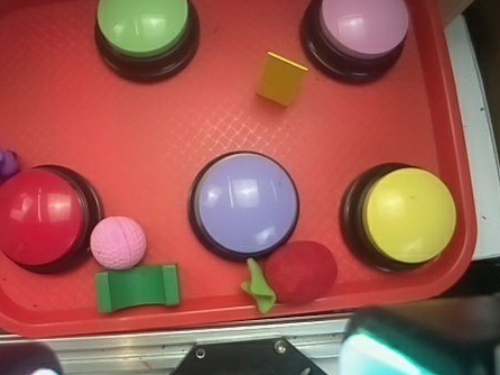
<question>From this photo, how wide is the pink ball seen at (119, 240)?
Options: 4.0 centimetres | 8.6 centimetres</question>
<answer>4.0 centimetres</answer>
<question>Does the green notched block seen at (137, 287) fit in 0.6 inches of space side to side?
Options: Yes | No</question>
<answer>No</answer>
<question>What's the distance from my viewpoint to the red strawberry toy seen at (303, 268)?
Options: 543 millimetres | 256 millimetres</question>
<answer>256 millimetres</answer>
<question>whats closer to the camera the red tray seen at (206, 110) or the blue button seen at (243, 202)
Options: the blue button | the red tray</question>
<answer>the blue button</answer>
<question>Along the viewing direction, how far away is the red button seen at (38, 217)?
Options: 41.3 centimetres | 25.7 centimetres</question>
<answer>25.7 centimetres</answer>
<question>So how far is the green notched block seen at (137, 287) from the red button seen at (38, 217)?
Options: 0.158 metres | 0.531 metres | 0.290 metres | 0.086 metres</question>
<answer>0.086 metres</answer>
